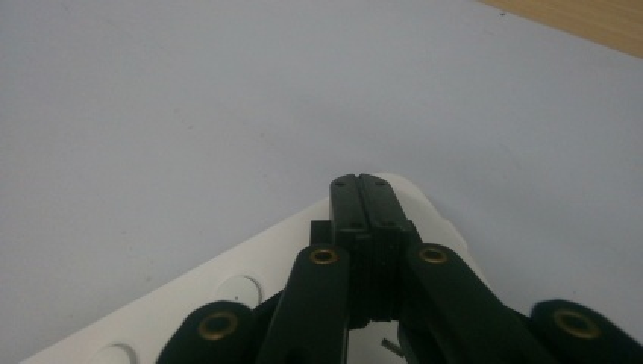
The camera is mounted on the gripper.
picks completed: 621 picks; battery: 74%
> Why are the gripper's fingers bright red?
They aren't red; they're black.
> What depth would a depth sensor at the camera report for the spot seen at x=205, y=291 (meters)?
0.107 m
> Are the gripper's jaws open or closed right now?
The gripper is closed, with its two fingertips pressed together.
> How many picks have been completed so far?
621 picks
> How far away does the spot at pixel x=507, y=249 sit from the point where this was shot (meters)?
0.140 m
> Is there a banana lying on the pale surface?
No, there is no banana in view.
